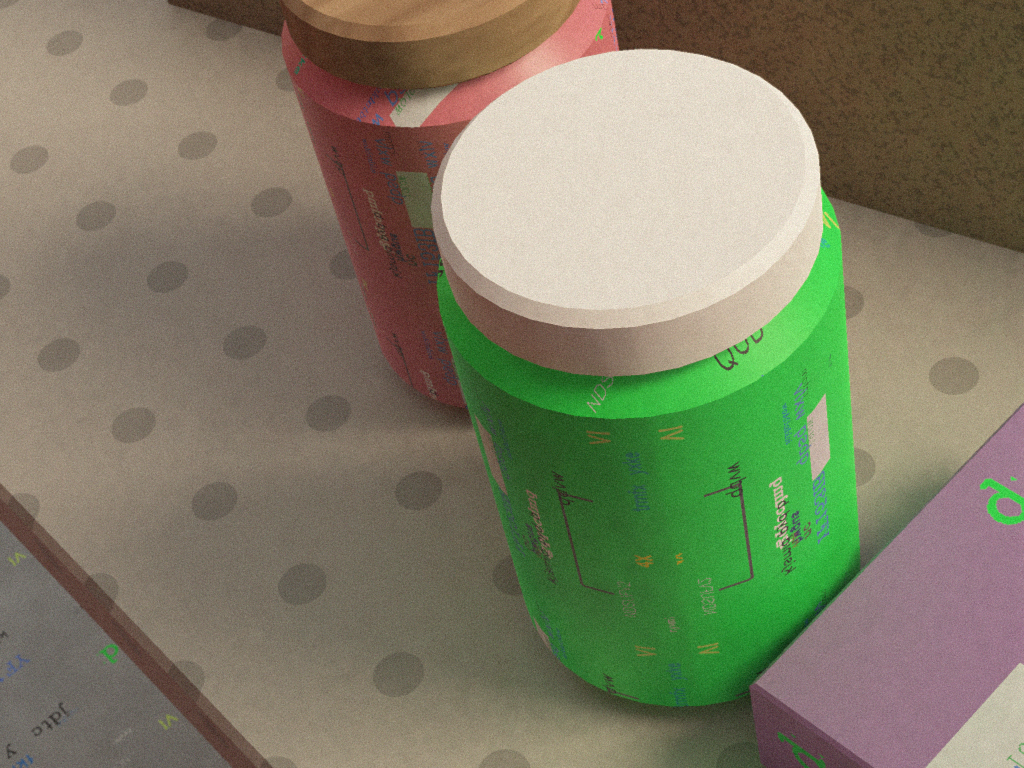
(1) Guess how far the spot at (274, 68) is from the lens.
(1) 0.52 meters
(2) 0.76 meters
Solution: 1
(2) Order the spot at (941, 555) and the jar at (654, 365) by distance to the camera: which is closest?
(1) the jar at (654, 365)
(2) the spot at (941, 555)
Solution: 1
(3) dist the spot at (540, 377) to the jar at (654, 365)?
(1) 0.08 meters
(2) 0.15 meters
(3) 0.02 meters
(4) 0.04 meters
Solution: 3
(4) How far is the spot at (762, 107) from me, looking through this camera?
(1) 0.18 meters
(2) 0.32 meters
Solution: 2
